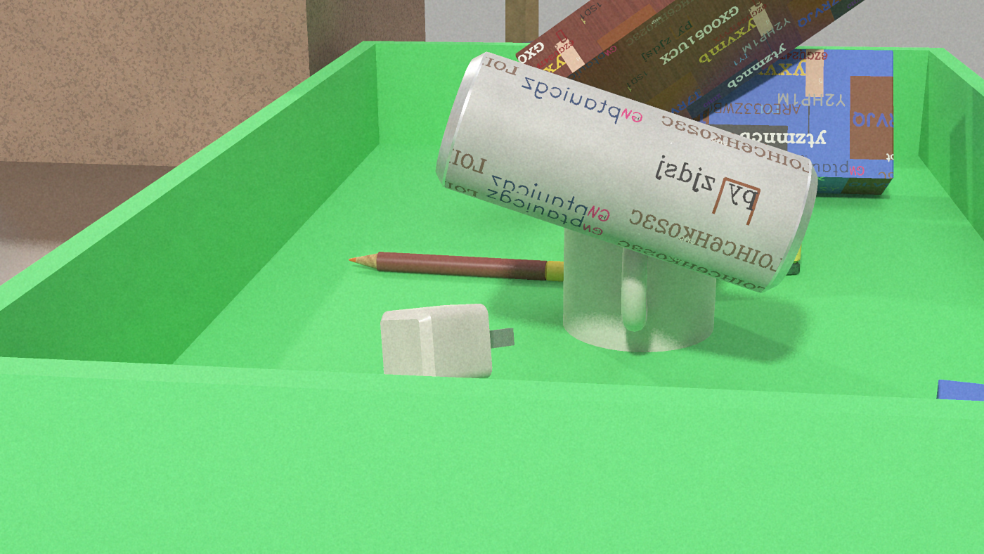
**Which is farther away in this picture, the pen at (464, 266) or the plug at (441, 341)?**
pen

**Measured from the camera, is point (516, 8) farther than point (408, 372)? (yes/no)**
Yes

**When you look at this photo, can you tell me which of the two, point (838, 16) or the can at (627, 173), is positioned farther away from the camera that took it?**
point (838, 16)

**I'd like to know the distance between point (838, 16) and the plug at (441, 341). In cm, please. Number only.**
42.4

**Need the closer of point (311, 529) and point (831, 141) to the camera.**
point (311, 529)

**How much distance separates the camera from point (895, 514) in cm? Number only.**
33.1

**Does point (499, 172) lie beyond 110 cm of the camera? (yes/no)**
No

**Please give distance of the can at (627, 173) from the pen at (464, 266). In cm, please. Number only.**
19.9

